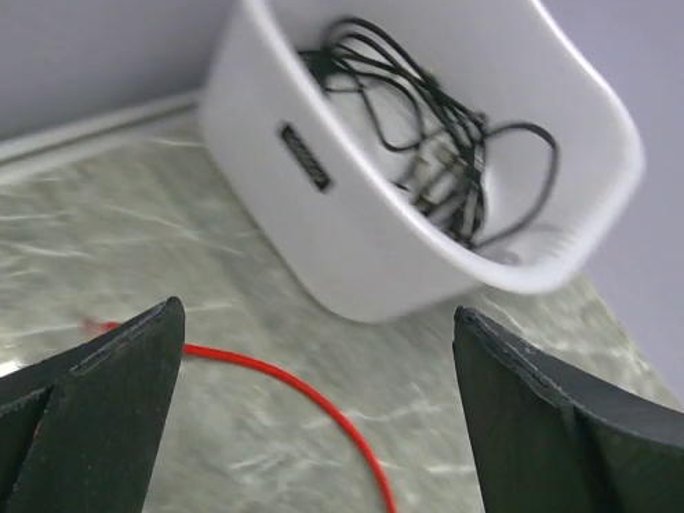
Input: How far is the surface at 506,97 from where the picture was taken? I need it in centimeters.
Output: 54.2cm
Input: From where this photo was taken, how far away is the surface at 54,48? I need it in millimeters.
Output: 322mm
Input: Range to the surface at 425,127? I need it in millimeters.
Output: 546mm
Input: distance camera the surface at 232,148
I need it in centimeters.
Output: 36.3cm
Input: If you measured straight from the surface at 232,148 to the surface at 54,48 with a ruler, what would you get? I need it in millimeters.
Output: 120mm
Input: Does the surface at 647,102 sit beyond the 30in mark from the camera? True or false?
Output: false
